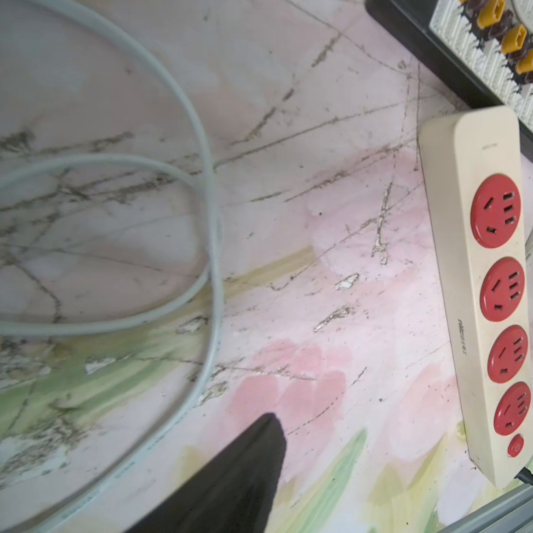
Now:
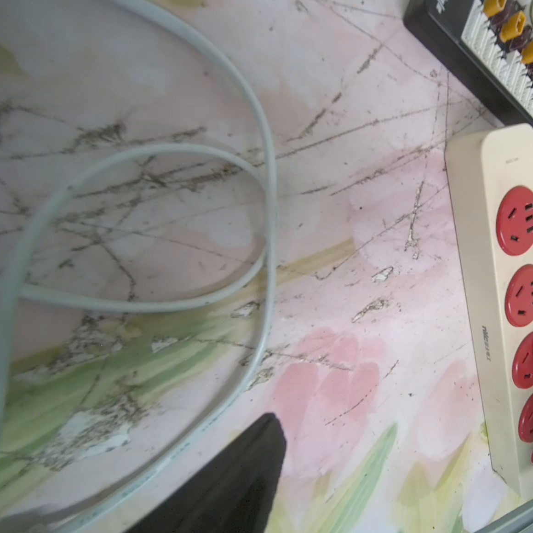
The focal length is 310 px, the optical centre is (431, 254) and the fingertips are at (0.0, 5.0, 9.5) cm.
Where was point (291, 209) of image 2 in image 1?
[239, 218]
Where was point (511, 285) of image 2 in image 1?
[487, 278]
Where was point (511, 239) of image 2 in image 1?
[487, 231]
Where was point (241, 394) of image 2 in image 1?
[191, 410]
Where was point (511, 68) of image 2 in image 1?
[489, 59]
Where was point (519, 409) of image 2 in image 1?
[495, 403]
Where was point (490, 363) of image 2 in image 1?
[466, 357]
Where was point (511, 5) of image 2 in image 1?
out of view
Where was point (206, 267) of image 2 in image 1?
[144, 283]
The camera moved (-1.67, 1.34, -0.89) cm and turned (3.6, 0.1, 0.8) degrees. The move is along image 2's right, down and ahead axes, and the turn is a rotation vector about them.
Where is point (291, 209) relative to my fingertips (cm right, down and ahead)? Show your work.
Same point in image 1: (239, 218)
Lens distortion: small
Corrected for the turn = (239, 218) rotated by (-3.6, -0.1, -0.8) degrees = (239, 240)
Disparity in x = 239 - 291 = -52 px
Pixels from centre = 239 - 431 = -192 px
Depth = (focal length * move right - pixels from centre * move ahead) / disparity = (310 * (-1.67) - (-192) * (-0.89)) / (-52) = (-517.7 - 170.88) / (-52) = -688.58 / (-52) = 13.2 cm
Right of the camera = (x - centre x) * depth / focal length = (291 - 431) * 13.2 / 310 = -6.0 cm
Down from the camera = (y - centre y) * depth / focal length = (209 - 254) * 13.2 / 310 = -1.9 cm
Offset = (right, down, depth) - fingertips = (-6.0, -1.9, 13.2) - (0.0, 5.0, 9.5) = (-6.0, -6.9, 3.7) cm
Would closing now pinch that exact spot? no
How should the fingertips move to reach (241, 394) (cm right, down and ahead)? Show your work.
Same point in image 1: (191, 410)
Lens distortion: small
Corrected for the turn = (191, 410) rotated by (-3.6, -0.1, -0.8) degrees = (184, 439)
Disparity in x = 184 - 241 = -57 px
Pixels from centre = 184 - 431 = -247 px
Depth = (focal length * move right - pixels from centre * move ahead) / disparity = (310 * (-1.67) - (-247) * (-0.89)) / (-57) = (-517.7 - 219.83) / (-57) = -737.53 / (-57) = 12.9 cm
Right of the camera: about -7.9 cm
Down from the camera: about 5.5 cm
Offset = (right, down, depth) - fingertips = (-7.9, 5.5, 12.9) - (0.0, 5.0, 9.5) = (-7.9, 0.5, 3.4) cm
Would closing now pinch that exact spot? no
